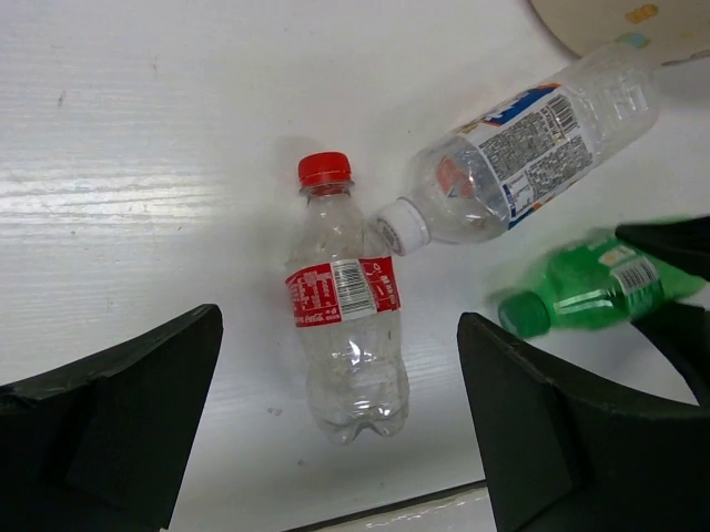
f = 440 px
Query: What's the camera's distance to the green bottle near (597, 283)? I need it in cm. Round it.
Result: 28cm
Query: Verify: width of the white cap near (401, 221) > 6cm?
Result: No
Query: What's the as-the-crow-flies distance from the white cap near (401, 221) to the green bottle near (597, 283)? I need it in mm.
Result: 136mm
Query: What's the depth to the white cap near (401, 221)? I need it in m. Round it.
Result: 0.25m
